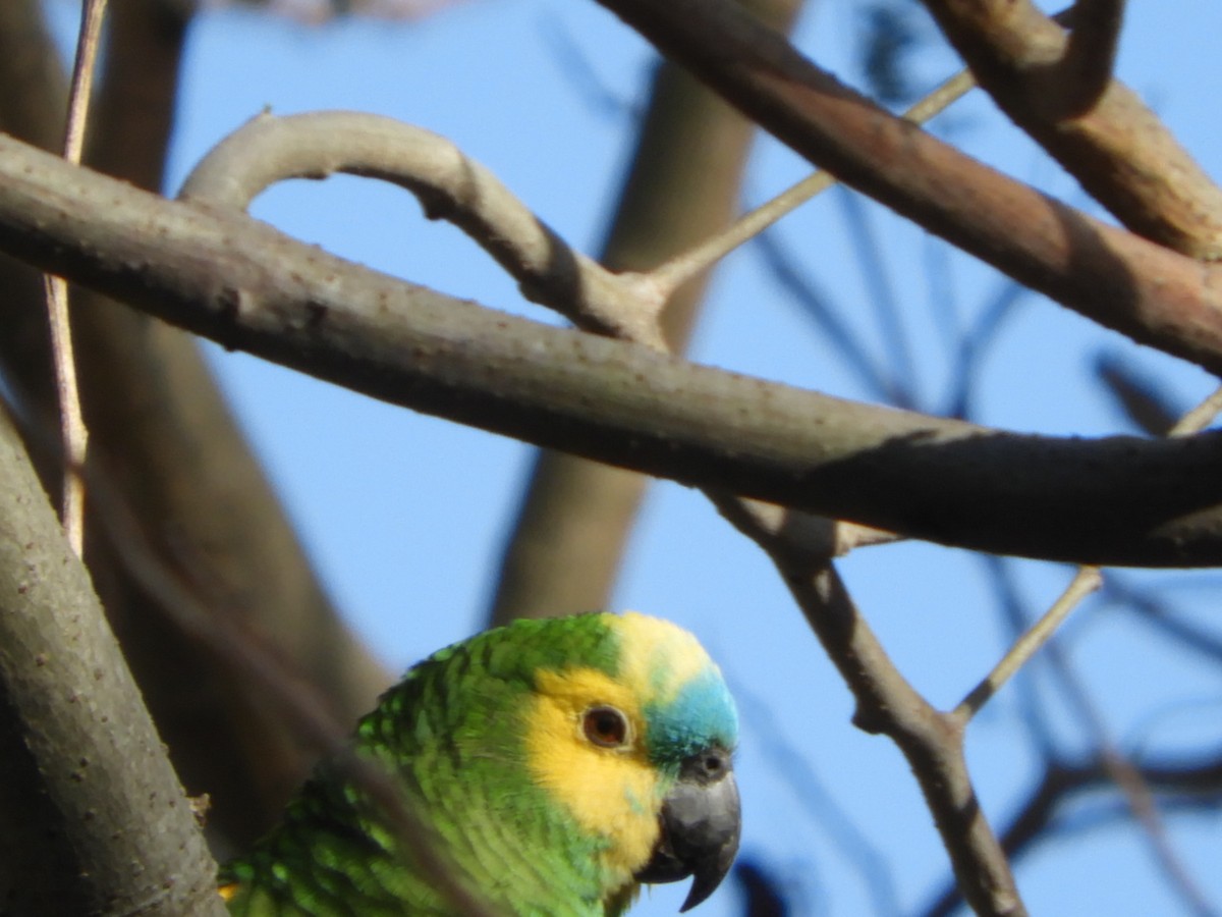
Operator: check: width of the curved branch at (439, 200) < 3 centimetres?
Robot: Yep.
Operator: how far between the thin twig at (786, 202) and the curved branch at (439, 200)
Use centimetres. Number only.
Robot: 7.1
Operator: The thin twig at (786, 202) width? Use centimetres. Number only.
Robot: 0.4
